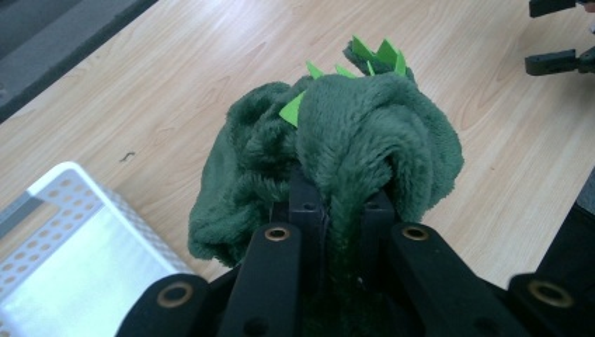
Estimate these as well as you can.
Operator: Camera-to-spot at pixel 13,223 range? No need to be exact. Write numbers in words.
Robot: Twenty-eight centimetres
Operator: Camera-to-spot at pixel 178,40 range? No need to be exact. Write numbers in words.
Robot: Forty-three centimetres
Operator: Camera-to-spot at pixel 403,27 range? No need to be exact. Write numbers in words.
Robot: Forty-one centimetres
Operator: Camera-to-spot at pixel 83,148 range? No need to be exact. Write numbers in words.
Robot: Thirty-seven centimetres
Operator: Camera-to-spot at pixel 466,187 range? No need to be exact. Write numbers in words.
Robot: Thirty-three centimetres
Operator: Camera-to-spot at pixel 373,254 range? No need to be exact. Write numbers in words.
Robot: Eight centimetres
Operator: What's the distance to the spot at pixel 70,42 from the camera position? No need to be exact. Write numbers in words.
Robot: One hundred twelve centimetres
